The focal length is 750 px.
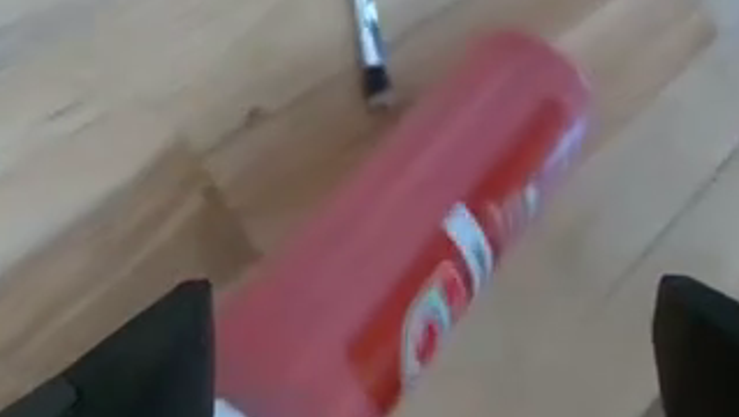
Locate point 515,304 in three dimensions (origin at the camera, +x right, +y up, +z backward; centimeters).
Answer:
(5.1, -3.3, -26.3)

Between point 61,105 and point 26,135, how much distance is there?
1.2 cm

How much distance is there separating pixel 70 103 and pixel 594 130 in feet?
0.654

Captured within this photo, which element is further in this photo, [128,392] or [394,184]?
[394,184]

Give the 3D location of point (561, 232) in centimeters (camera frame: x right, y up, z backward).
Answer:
(7.2, -0.9, -28.2)

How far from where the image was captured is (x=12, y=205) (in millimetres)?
186

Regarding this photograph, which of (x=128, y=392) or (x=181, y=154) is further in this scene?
(x=181, y=154)

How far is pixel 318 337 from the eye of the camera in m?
0.170

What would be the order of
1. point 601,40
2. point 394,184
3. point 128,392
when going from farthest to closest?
point 601,40, point 394,184, point 128,392

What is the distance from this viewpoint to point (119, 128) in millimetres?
203

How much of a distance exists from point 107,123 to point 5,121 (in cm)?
2.5

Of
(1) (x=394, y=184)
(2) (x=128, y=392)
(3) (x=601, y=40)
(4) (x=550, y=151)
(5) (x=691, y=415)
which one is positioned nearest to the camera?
(2) (x=128, y=392)

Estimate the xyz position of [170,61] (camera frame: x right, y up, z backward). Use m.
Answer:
(-0.057, 0.042, -0.215)

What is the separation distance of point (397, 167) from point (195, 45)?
0.238 feet

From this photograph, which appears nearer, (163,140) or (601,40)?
(163,140)

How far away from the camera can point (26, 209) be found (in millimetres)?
188

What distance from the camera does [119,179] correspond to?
201mm

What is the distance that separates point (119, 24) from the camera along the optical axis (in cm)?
20.9

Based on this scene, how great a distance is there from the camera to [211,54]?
0.729 ft

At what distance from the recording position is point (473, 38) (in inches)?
10.94

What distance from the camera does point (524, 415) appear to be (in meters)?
0.256

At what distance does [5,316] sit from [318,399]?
8.0 centimetres

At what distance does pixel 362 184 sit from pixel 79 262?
7.6 centimetres
